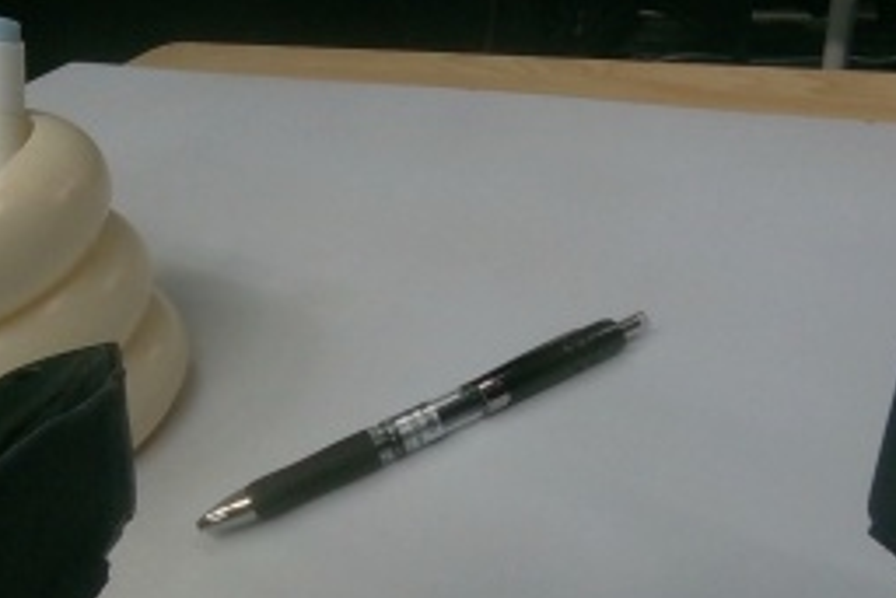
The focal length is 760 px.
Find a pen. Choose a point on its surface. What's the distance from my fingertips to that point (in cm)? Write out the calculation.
Where the fingertips would meet: at (482, 376), depth ≈ 11.2 cm
Pen: at (575, 351), depth ≈ 23.8 cm
Forward = object depth − fingertip depth = 23.8 − 11.2 = 12.6 cm
Right of the fingertips ≈ 3.9 cm
Down from the fingertips ≈ 0.0 cm
Distance = √(forward² + right² + down²) = √(12.6² + 3.9² + 0.0²) = 13.2 cm
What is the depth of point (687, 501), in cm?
19.7
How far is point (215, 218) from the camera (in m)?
0.370
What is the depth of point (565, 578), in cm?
18.7
